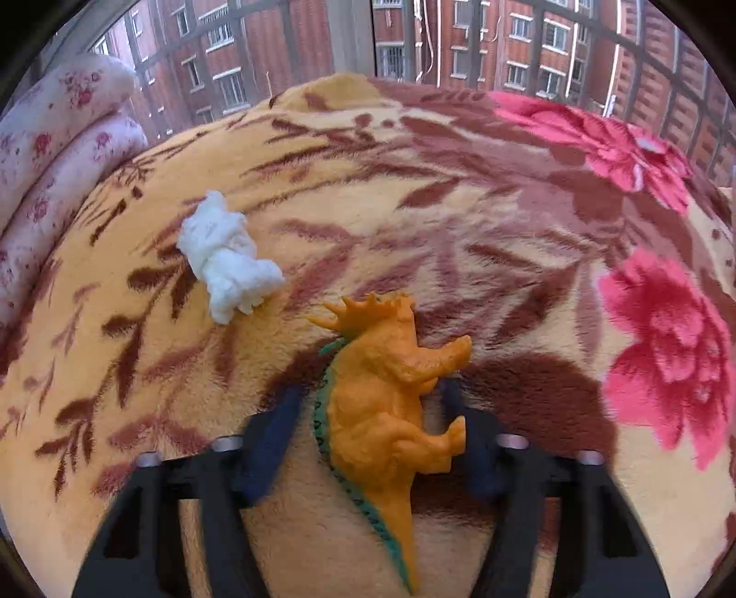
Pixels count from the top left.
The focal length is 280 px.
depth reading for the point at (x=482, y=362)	112 millimetres
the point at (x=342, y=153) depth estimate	203 millimetres
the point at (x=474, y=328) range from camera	119 millimetres
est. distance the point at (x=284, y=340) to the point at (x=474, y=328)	84 millimetres
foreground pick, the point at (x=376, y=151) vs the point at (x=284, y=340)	The point at (x=284, y=340)
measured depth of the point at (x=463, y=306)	124 millimetres
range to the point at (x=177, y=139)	316 millimetres
